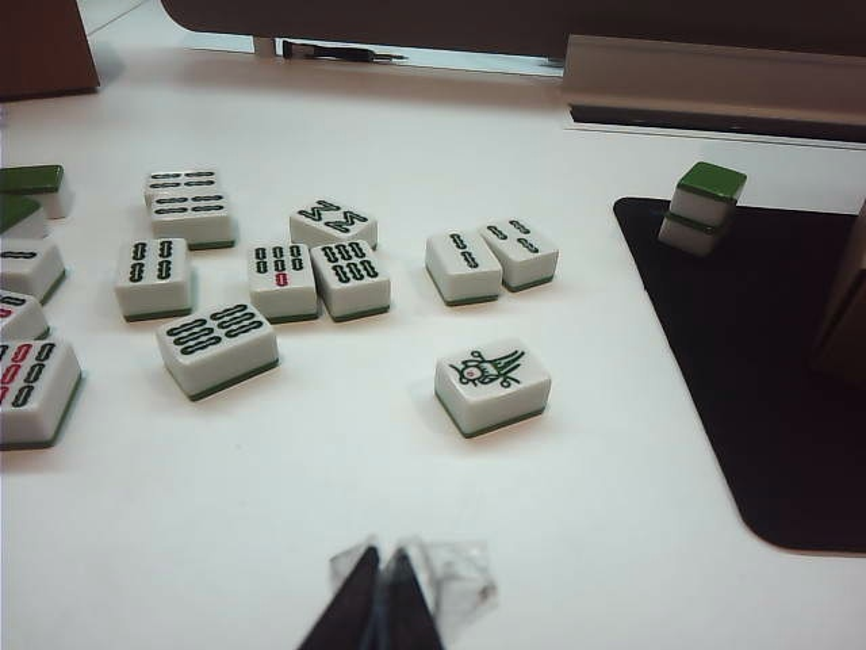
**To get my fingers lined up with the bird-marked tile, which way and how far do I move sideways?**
right by 2.9 centimeters

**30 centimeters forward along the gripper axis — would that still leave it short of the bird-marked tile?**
no

